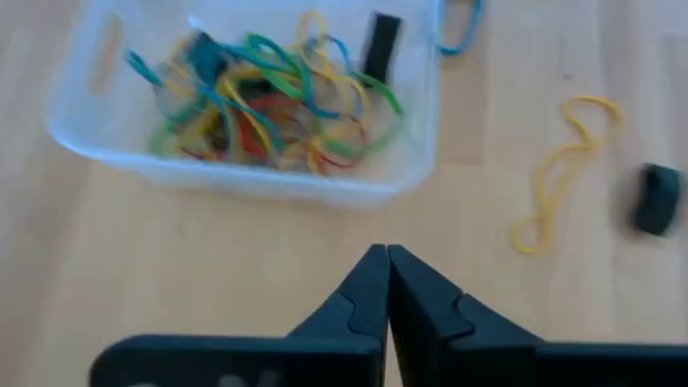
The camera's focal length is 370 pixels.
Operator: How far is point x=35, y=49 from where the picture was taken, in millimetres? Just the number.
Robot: 284
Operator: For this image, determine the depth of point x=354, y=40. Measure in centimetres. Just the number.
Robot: 29.4
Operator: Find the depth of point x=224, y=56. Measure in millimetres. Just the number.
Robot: 240
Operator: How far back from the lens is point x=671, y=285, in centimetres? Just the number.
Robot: 24.9
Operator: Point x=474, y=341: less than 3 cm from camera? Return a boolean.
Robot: false
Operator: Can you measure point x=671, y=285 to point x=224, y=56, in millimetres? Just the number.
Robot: 339
